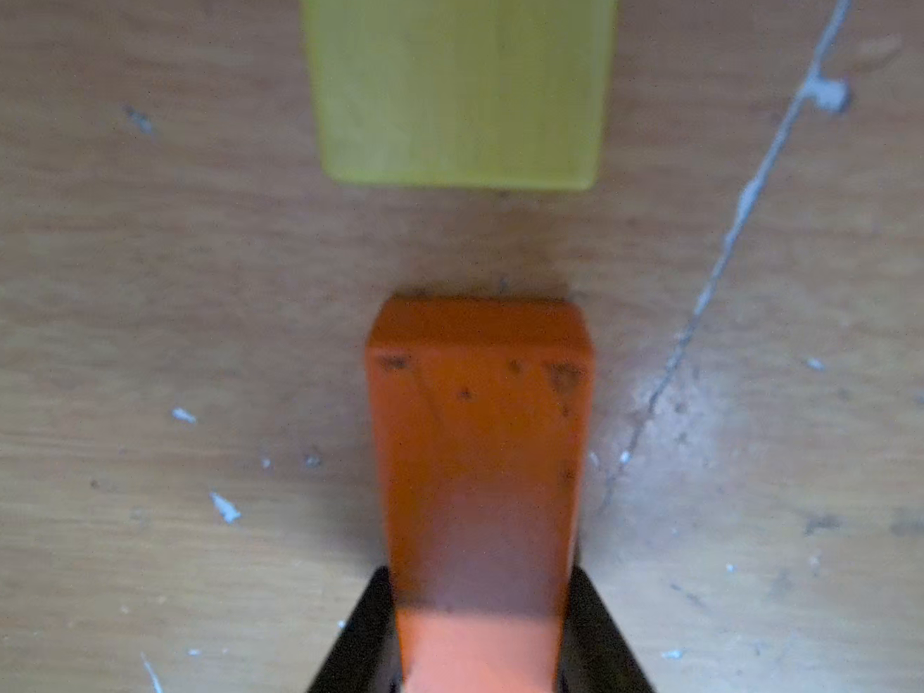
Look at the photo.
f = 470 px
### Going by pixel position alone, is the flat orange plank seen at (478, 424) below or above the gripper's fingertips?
above

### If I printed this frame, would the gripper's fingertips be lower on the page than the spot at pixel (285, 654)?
no

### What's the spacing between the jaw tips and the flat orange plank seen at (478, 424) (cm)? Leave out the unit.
5.0

